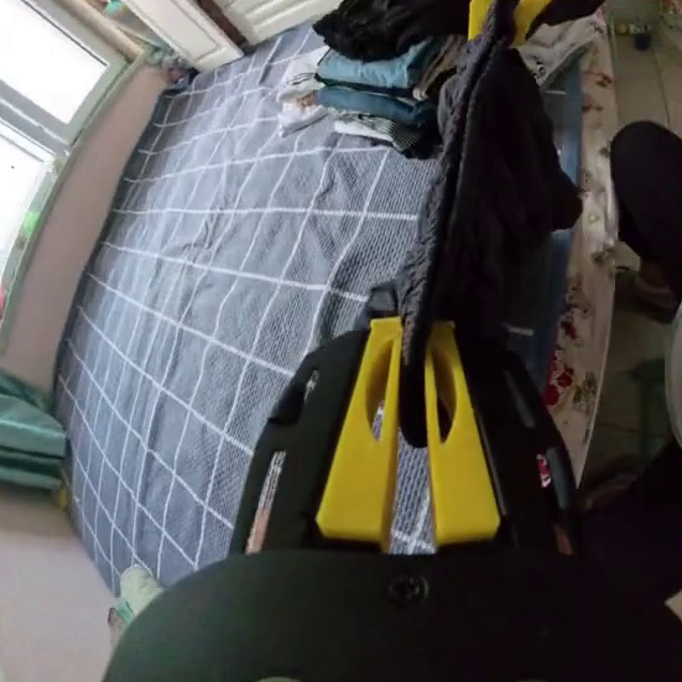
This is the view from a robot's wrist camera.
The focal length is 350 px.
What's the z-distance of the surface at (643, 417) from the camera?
about 65.7 cm
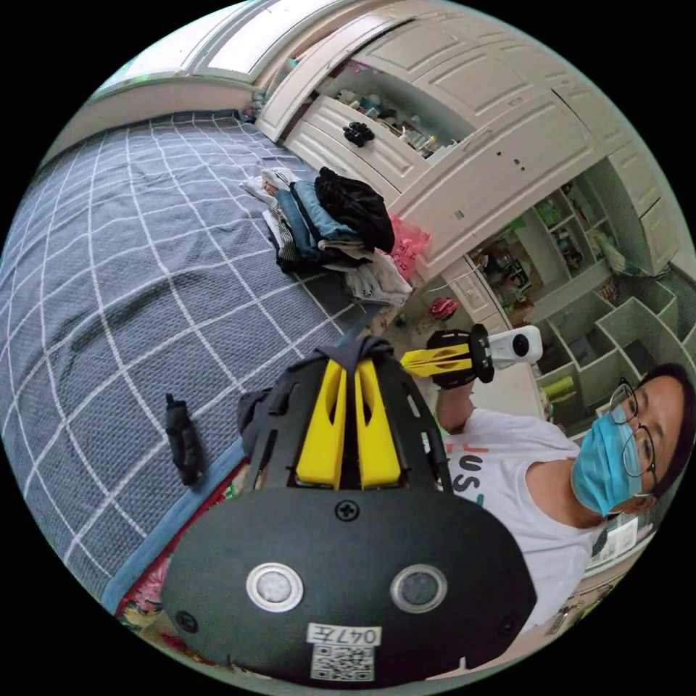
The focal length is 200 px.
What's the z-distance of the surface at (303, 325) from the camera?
about 57.0 cm
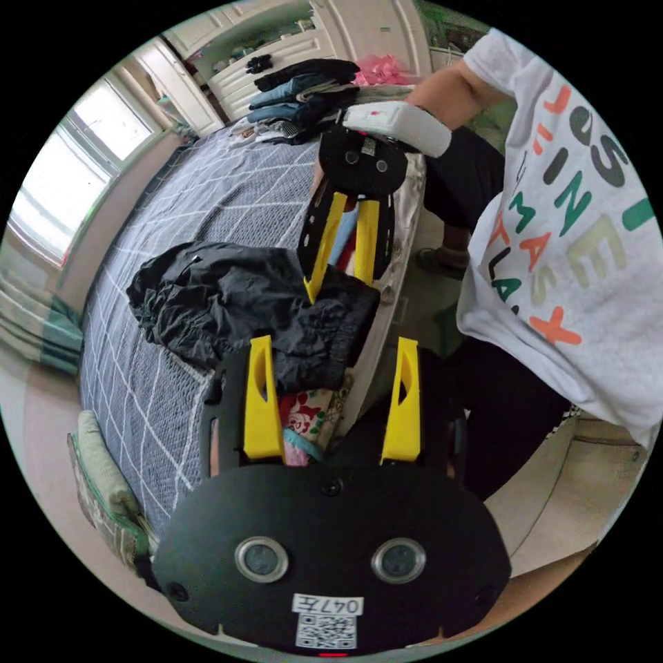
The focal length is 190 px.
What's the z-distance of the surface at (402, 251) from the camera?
about 27.4 cm
